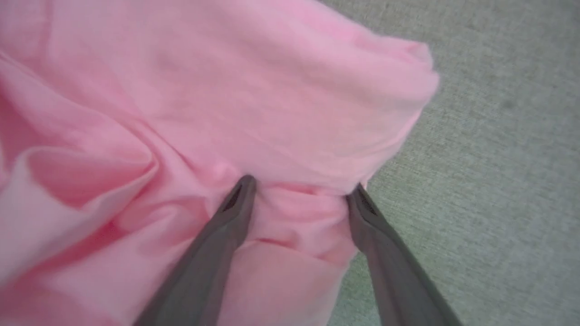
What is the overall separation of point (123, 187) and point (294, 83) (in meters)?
0.088

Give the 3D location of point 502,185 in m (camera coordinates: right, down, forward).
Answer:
(0.090, 0.010, 0.092)

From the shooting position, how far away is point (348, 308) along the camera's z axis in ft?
0.333

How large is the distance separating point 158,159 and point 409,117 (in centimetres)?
11.2

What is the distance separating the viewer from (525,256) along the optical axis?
9.2 centimetres

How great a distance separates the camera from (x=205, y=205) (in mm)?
102

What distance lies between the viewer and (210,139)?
0.105 metres

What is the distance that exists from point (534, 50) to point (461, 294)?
11.0 cm

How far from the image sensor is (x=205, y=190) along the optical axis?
0.102m

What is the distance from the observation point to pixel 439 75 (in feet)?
0.309

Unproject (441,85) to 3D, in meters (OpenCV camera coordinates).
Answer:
(0.065, -0.033, 0.094)

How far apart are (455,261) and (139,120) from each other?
156 mm

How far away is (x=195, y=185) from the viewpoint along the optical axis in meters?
0.102

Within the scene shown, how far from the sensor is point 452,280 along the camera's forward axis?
9.5 centimetres

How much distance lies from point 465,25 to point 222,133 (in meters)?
0.117

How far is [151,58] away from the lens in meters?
0.102

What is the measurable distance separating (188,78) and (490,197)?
14.3 cm

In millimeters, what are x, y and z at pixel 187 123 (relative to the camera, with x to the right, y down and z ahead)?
(-48, -18, 105)
